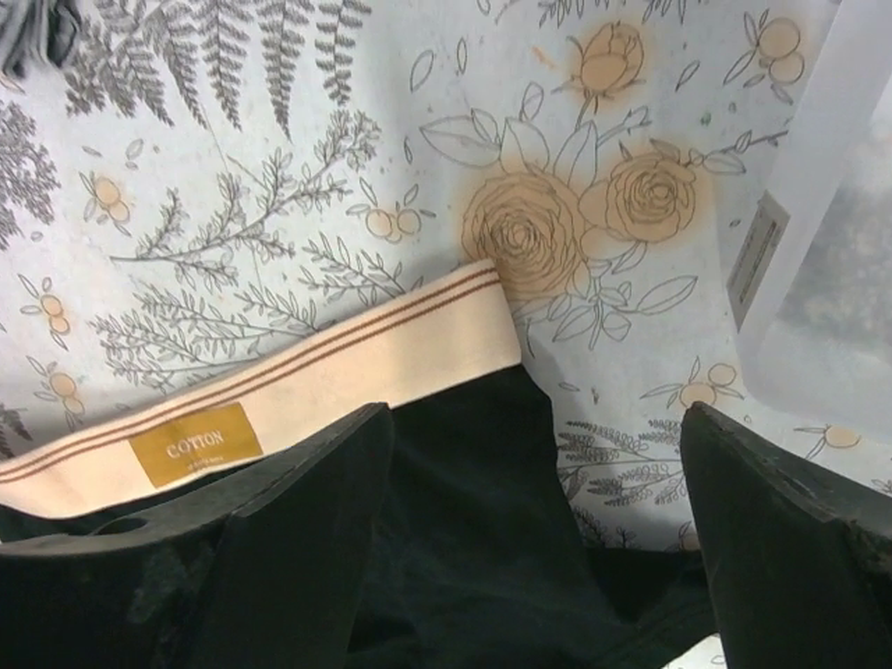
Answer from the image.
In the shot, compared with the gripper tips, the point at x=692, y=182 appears higher.
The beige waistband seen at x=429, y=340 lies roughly 67 mm from the fingertips.
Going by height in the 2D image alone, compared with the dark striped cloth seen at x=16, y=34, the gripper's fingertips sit lower.
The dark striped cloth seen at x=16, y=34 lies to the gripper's left.
